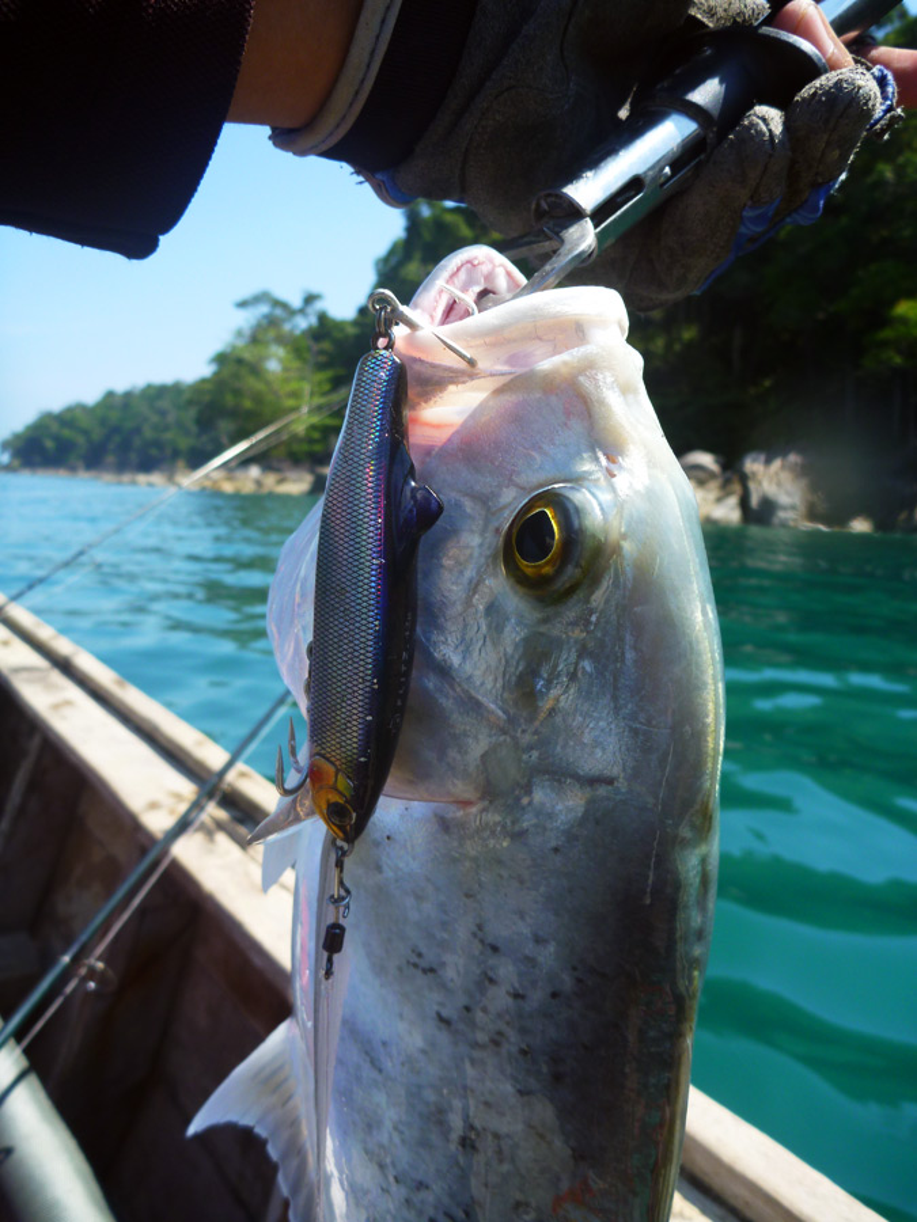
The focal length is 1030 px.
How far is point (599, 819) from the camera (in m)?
0.204
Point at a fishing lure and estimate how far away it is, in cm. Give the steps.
Pixel: (363, 599)
Edges: (334, 835), (396, 298)
Apparent size = sqrt((396 - 334)^2 + (835 - 298)^2) = 541 px
True size: about 10.5 cm
Distance = focal length * true size / apparent size = 1030 * 10.5 / 541 = 20.0 cm
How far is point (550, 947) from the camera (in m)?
0.207
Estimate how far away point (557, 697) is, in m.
0.202
